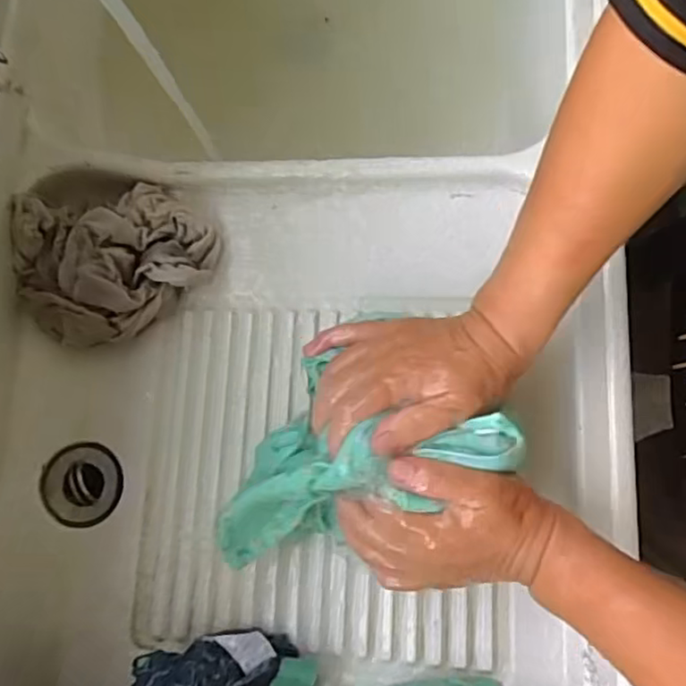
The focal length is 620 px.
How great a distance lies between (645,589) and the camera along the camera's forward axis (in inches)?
12.78

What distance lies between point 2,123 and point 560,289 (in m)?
0.434

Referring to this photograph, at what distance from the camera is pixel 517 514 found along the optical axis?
363 millimetres

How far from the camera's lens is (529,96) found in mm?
726

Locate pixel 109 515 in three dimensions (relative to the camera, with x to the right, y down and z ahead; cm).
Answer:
(-18.8, 13.9, 50.0)

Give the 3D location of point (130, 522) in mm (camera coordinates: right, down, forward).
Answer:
(-170, 143, 496)

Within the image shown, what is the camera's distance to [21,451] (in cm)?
51.0

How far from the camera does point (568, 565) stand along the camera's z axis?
13.71 inches

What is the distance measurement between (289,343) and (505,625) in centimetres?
25.9

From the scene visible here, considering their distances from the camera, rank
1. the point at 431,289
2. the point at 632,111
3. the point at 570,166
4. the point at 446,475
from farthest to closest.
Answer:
the point at 431,289, the point at 446,475, the point at 570,166, the point at 632,111

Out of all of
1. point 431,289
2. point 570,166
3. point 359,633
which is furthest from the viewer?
point 431,289

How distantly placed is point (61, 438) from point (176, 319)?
0.137m

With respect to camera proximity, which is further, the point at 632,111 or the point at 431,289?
the point at 431,289

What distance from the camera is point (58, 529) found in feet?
1.625

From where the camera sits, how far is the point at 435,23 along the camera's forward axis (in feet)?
2.353

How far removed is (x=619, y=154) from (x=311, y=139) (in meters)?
0.499

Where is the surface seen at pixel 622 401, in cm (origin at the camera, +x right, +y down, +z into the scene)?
(19.6, 4.1, 44.0)

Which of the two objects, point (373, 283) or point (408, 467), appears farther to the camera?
point (373, 283)

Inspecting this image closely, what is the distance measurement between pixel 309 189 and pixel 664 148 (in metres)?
0.287

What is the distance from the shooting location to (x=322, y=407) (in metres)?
0.417

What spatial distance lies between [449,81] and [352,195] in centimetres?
30.8

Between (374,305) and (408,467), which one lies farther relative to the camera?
(374,305)

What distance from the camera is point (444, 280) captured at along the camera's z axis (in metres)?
0.496
